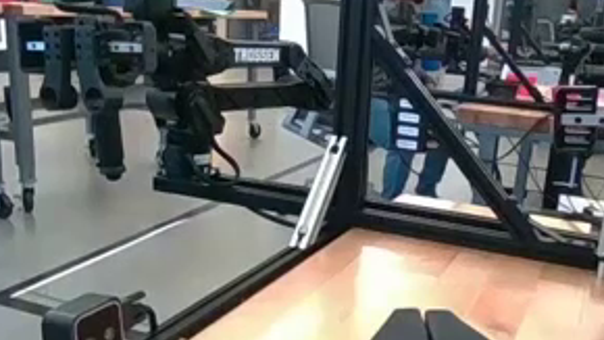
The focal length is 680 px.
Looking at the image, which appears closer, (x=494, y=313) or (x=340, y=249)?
(x=494, y=313)

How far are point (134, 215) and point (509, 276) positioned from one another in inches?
130.31

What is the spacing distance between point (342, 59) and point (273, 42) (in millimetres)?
272

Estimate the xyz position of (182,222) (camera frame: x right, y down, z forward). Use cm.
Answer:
(-65.2, 29.6, 378.4)

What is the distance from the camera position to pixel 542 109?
2.11m

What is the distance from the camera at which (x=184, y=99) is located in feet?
3.09

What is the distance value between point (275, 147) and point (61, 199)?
132.0cm

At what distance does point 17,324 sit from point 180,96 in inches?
75.33

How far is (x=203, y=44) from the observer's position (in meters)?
0.95

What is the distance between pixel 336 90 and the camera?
83.0cm

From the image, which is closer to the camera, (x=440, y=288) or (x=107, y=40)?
(x=440, y=288)

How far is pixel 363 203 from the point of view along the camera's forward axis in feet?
2.82

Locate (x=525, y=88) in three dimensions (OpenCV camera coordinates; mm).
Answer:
(776, -280, 2270)

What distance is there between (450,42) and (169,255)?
1.63m

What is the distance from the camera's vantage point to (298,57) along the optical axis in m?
1.09

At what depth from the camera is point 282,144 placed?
4.42m

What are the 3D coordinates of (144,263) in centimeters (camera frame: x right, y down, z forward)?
(-71.0, 43.4, 311.9)

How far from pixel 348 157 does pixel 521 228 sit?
0.23m

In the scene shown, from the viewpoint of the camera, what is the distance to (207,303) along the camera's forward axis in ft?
1.94

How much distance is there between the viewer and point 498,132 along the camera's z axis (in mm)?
2106
